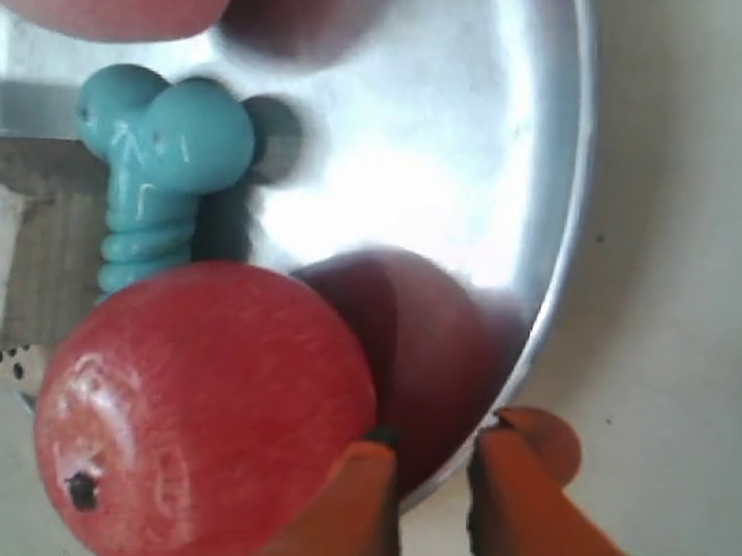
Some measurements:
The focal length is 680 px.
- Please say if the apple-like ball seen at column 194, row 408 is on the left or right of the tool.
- Looks like left.
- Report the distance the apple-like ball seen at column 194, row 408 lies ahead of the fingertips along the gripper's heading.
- Something like 2.7 centimeters.
